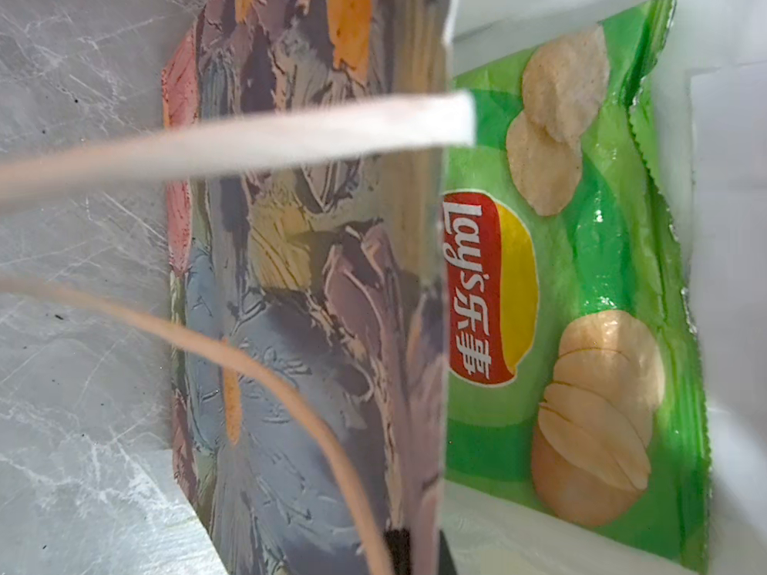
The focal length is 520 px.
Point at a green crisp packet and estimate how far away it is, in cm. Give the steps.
Location: (578, 431)
Edge pixels: (568, 34), (579, 523)
Size in the image = √((579 - 568)² + (523 - 34)²) = 489 px
Physical size ≈ 17.0 cm
Distance = focal length · physical size / size in the image = 520 · 17.0 / 489 = 18.1 cm
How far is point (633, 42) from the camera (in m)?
0.171
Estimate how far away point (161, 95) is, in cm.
29.2
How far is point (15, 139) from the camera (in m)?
0.266
